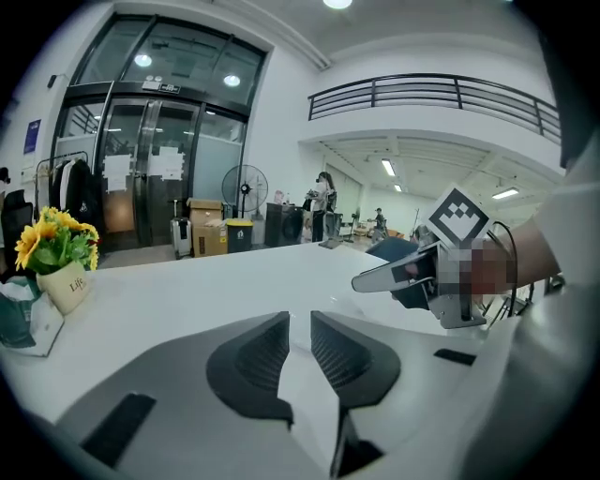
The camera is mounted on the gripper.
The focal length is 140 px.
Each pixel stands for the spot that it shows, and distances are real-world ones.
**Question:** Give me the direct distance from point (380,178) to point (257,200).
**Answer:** around 4.76 m

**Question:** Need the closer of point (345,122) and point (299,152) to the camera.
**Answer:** point (345,122)

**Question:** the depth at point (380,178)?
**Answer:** around 4.75 m

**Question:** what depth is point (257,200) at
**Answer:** around 2.67 m

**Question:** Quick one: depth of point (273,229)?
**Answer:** around 2.60 m

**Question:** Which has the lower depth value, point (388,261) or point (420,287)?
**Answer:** point (420,287)

